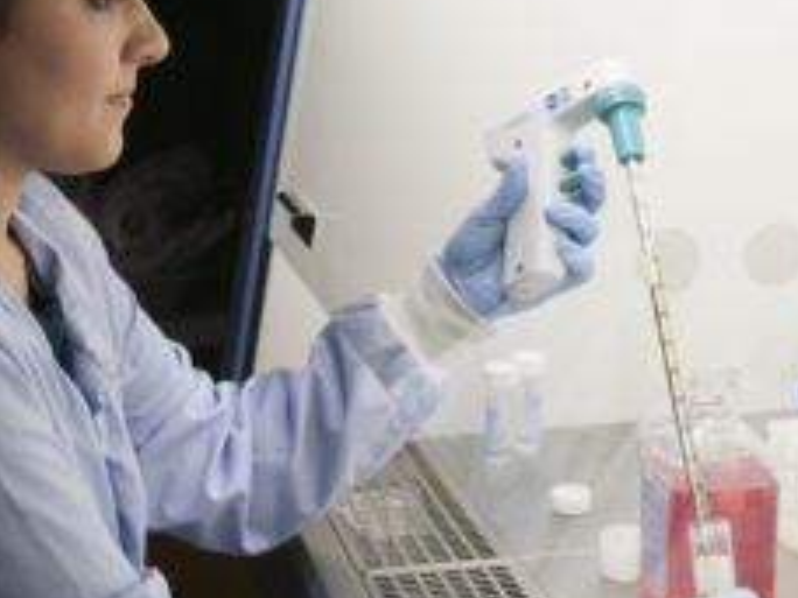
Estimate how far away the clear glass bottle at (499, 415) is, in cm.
164.8
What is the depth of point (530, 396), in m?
1.656
